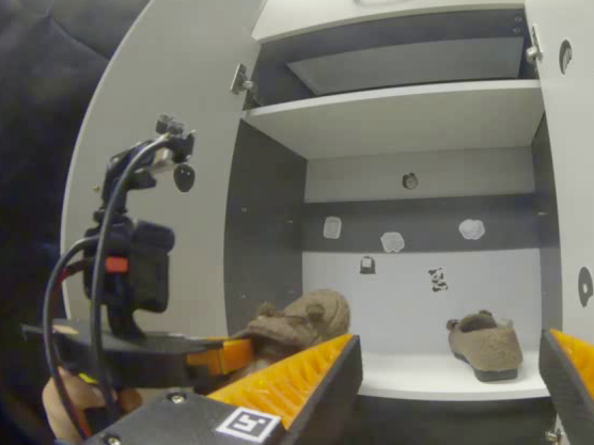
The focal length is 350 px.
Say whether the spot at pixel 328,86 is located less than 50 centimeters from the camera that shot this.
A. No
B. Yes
A
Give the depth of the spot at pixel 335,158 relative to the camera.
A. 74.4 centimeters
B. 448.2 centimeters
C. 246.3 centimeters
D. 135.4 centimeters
A
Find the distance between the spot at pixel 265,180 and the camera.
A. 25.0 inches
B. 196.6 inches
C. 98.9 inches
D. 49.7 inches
A
